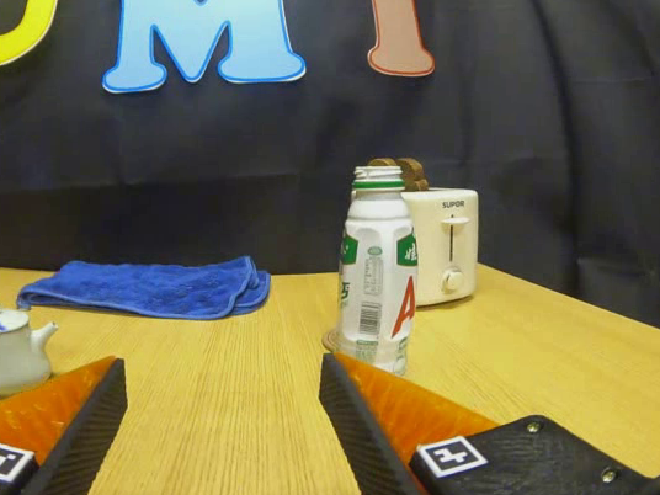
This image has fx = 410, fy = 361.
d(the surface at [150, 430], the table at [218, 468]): 6.2 centimetres.
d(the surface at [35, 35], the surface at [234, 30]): 38.6 centimetres.
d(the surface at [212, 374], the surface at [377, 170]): 23.0 centimetres.
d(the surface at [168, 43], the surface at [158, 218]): 34.6 centimetres.
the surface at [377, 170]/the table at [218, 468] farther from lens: The surface at [377, 170].
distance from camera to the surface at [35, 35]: 46.7 centimetres.
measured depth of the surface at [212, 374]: 31.4 centimetres.
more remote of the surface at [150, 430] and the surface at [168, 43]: The surface at [168, 43].
